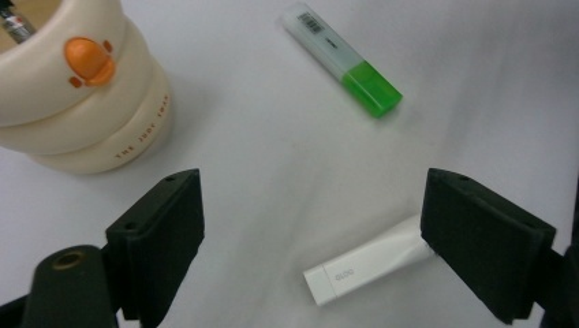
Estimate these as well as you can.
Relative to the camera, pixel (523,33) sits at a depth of 24 cm.
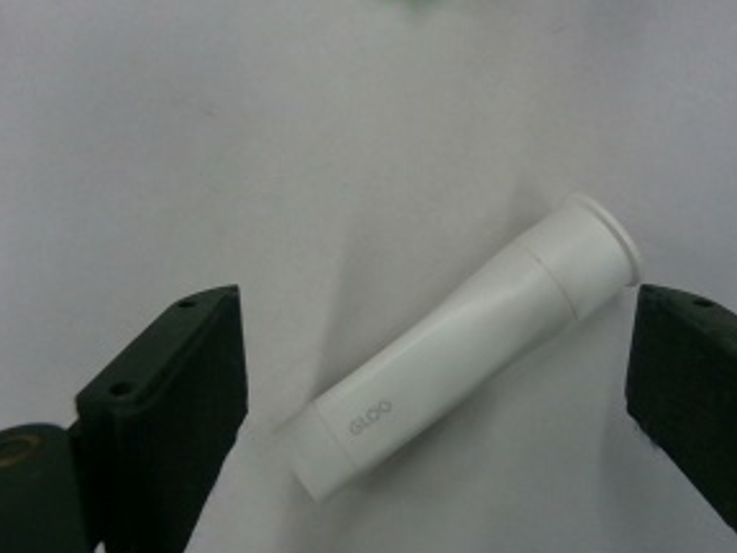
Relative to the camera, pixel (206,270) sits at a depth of 15 cm.
